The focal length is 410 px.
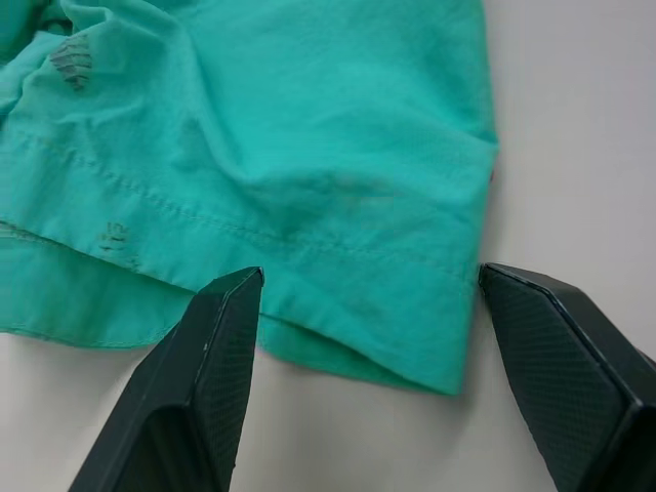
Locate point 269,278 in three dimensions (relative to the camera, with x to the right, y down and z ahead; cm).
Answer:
(-1.6, 0.9, 11.0)

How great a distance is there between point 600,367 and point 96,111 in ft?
0.495

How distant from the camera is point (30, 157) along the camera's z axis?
0.397 ft

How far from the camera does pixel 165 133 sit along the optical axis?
5.18 inches

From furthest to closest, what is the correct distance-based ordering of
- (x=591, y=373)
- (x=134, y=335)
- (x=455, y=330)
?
(x=134, y=335), (x=455, y=330), (x=591, y=373)

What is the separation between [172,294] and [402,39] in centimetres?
10.2

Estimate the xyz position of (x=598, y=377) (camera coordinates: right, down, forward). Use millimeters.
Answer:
(42, 20, 61)

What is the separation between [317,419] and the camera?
0.345 ft

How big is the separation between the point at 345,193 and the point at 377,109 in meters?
0.026

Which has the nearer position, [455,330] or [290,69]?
[455,330]

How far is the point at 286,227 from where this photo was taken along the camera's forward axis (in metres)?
0.110

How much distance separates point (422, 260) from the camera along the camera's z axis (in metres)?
0.094

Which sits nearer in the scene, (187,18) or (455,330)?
(455,330)

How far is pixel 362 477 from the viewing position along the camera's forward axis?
0.318 feet

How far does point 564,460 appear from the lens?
6.8cm

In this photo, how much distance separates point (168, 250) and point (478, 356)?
0.090 m

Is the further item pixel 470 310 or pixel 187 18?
pixel 187 18

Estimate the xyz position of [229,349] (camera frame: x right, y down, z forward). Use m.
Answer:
(-0.018, 0.019, 0.072)

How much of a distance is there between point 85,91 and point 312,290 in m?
0.102

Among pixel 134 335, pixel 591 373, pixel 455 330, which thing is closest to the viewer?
pixel 591 373

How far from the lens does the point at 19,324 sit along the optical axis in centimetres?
11.5

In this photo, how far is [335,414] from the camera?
0.340 ft

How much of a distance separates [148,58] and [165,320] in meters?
0.092
